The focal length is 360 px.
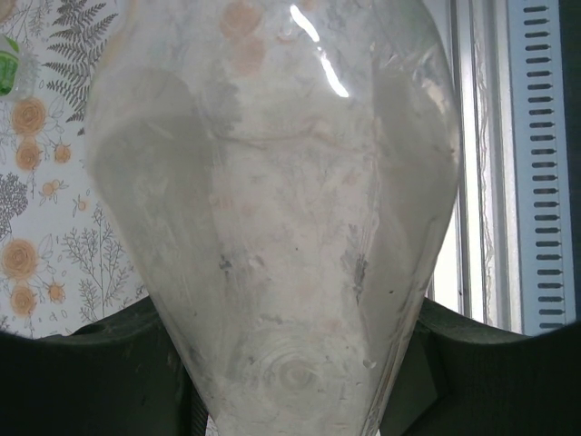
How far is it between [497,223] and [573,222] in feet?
0.192

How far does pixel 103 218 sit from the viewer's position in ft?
1.141

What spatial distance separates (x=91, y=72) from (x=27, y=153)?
0.107 meters

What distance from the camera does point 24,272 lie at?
14.06 inches

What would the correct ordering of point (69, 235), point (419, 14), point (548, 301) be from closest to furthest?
point (548, 301) → point (419, 14) → point (69, 235)

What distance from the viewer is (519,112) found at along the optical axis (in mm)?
299

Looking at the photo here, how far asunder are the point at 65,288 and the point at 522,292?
420 mm

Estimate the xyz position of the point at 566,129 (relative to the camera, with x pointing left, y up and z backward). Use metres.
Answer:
(-0.234, 0.075, -0.294)

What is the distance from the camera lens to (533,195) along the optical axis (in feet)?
0.968

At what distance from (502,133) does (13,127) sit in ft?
1.555

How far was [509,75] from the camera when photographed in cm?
30.2

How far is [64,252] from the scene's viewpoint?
1.155ft

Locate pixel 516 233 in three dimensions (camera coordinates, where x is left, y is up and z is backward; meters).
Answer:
(-0.193, -0.013, -0.296)

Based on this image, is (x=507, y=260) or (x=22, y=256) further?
(x=22, y=256)

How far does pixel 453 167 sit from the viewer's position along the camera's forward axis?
30.7 centimetres

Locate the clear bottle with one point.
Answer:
[273, 228]

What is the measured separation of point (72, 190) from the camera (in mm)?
354

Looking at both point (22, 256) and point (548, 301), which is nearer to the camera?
point (548, 301)
